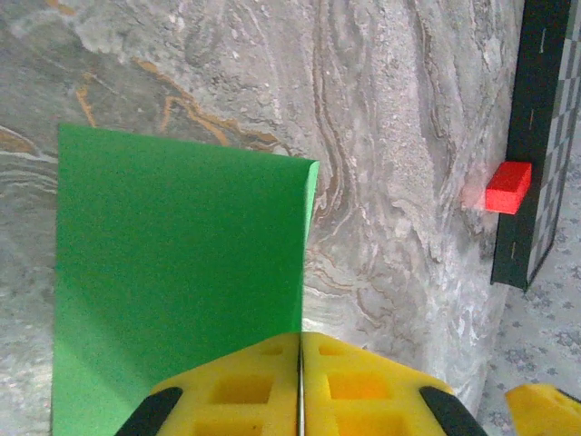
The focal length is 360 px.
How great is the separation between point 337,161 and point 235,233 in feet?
0.27

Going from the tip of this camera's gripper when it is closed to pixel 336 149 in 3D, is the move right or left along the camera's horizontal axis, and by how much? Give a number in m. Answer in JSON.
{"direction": "right", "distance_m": 0.020}

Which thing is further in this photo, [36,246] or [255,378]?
[36,246]

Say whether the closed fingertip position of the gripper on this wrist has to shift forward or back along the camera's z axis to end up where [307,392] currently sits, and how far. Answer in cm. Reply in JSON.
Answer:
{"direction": "back", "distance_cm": 3.0}

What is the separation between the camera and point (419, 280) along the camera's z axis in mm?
295

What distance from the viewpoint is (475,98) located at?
31.3cm

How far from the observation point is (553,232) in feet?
1.80

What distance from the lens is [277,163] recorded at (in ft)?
0.42

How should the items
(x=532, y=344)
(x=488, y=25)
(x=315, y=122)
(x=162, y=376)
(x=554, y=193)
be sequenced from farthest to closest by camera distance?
(x=532, y=344)
(x=554, y=193)
(x=488, y=25)
(x=315, y=122)
(x=162, y=376)

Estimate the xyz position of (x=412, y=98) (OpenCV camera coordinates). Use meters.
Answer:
(0.076, -0.077, 0.229)

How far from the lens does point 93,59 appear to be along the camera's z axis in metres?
0.10

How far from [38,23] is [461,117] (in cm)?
29.6

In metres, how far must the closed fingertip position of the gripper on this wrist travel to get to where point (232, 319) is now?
0.04

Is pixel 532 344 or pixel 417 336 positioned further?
pixel 532 344

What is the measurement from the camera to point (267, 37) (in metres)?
0.14

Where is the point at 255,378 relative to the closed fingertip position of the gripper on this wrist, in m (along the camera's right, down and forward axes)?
(-0.009, -0.003, -0.023)

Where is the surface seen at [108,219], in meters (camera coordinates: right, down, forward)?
(-0.054, 0.000, 0.102)

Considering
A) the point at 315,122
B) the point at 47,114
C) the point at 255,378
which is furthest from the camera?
the point at 315,122

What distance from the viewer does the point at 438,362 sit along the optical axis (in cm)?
37.8

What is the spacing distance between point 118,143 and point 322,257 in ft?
0.38

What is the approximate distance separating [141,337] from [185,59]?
0.09 meters

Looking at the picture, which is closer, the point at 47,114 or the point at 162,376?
the point at 47,114

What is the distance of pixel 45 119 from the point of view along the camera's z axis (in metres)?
0.09

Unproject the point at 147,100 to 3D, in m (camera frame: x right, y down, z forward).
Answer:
(-0.045, -0.036, 0.108)

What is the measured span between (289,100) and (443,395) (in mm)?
124

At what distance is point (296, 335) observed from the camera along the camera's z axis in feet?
0.28

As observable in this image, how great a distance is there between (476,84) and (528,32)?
5.41 inches
